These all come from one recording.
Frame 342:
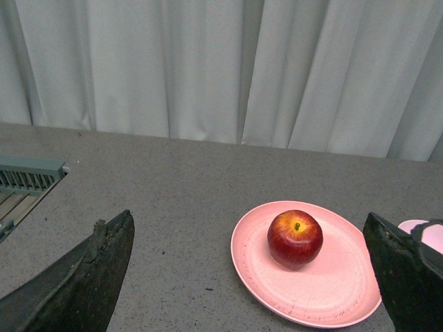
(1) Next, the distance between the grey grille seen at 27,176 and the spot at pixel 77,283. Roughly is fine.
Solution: Around 70 centimetres.
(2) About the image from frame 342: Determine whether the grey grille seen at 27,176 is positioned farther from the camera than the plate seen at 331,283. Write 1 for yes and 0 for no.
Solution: 1
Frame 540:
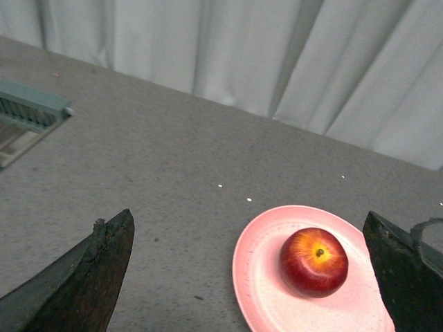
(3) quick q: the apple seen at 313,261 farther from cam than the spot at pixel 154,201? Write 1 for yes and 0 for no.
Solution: 0
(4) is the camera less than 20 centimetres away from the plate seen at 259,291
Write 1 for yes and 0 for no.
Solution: 0
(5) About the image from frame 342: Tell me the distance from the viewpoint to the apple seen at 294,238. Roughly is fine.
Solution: Around 38 centimetres.
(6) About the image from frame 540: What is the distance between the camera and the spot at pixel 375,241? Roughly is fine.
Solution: Around 9 centimetres.
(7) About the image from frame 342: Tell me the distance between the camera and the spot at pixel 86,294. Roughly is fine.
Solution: Around 7 centimetres.
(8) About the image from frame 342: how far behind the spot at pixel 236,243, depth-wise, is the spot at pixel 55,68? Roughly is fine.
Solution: Around 25 centimetres.
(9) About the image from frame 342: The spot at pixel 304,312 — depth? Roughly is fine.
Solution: Around 36 centimetres.
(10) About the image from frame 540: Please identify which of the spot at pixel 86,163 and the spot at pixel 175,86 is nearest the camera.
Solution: The spot at pixel 86,163.
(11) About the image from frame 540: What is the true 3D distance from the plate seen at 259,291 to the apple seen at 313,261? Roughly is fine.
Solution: Around 8 centimetres.
